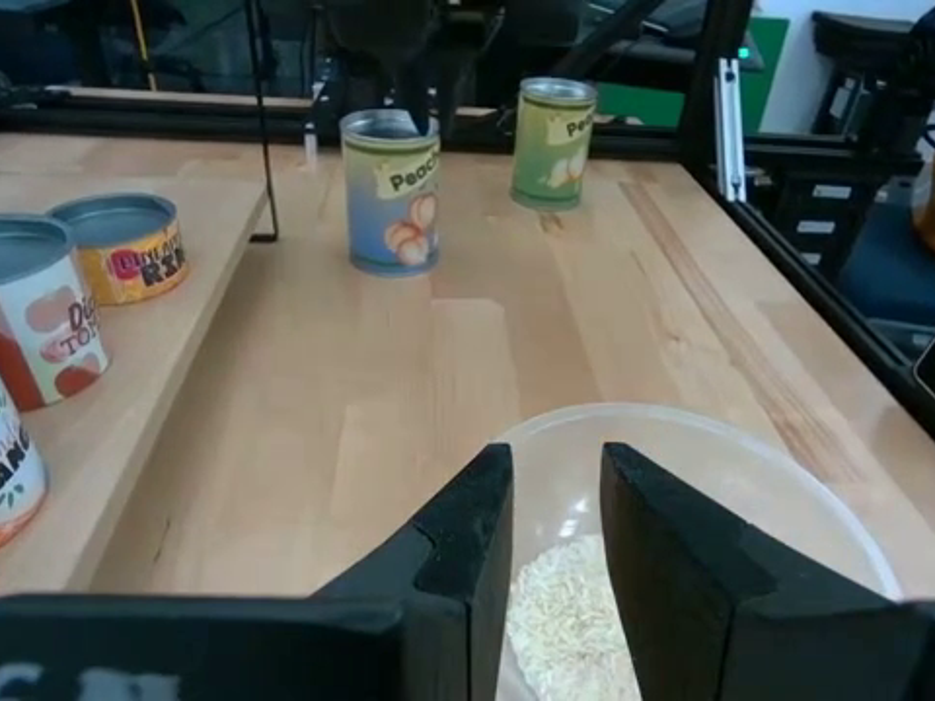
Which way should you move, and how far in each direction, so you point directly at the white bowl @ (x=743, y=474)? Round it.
right: 9cm; down: 8cm
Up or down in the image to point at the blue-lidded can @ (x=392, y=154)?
up
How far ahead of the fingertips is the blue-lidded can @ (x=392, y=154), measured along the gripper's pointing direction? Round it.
approximately 32cm
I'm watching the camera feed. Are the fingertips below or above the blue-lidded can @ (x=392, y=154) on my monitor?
below
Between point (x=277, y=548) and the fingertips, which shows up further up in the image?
the fingertips
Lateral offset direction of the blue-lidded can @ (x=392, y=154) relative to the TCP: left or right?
left
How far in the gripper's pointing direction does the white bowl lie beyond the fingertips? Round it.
approximately 14cm
